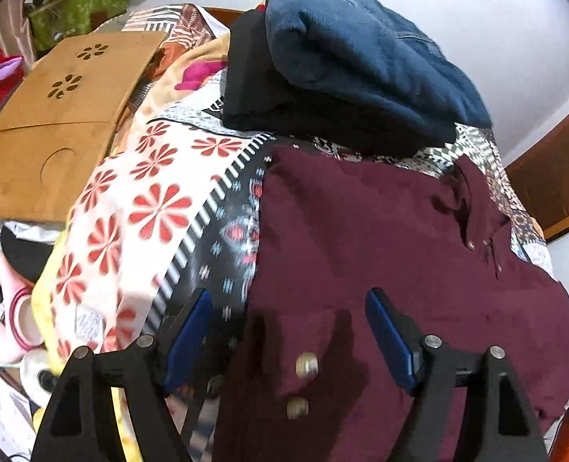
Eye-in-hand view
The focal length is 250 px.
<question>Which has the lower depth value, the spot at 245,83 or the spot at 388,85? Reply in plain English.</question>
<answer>Looking at the spot at 245,83 and the spot at 388,85, what sits nearer the lens is the spot at 388,85.</answer>
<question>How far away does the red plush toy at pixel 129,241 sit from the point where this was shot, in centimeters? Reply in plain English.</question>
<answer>I can't find the red plush toy in this picture.</answer>
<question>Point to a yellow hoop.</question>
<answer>I don't see any yellow hoop in this image.</answer>
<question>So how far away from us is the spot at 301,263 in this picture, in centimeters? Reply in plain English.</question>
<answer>Looking through the camera, the spot at 301,263 is about 14.6cm away.</answer>
